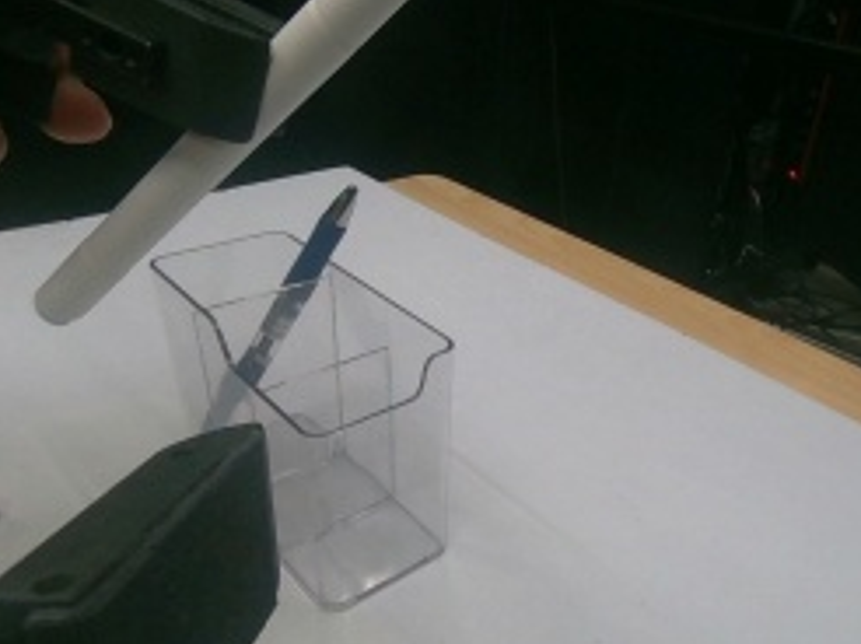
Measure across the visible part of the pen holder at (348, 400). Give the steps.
Real span ≈ 16.0 cm
Edge pixels: (236, 243), (432, 558)
Span in pixels = √((432 - 236)² + (558 - 243)²) = 371 px
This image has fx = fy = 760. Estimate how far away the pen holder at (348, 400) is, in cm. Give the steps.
Distance = focal length × real span / span in pixels = 760 × 16.0 / 371 = 32.8 cm
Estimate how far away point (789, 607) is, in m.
0.314
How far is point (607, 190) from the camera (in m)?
1.718
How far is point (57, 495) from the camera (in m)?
0.336
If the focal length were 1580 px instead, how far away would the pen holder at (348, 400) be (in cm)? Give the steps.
Distance = focal length × real span / span in pixels = 1580 × 16.0 / 371 = 68.1 cm
